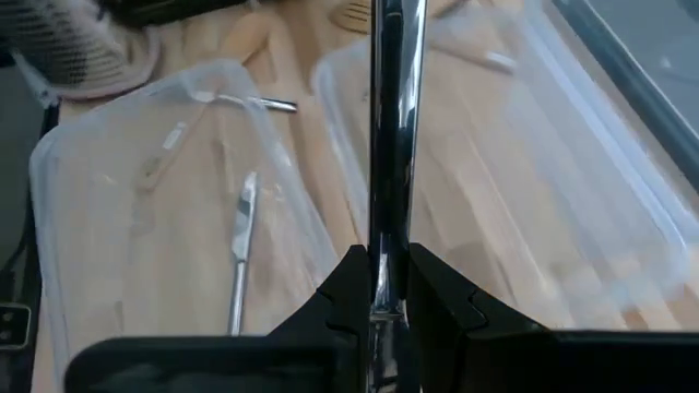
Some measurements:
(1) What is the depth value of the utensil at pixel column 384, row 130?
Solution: 0.088m.
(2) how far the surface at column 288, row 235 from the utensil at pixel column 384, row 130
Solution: 0.325m.
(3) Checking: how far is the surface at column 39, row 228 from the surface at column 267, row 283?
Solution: 0.305m.
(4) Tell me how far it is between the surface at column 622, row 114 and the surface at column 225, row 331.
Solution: 0.511m.
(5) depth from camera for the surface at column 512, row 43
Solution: 0.477m.
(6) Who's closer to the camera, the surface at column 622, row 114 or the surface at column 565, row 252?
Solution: The surface at column 565, row 252.
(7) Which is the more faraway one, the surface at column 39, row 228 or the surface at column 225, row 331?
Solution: The surface at column 39, row 228.
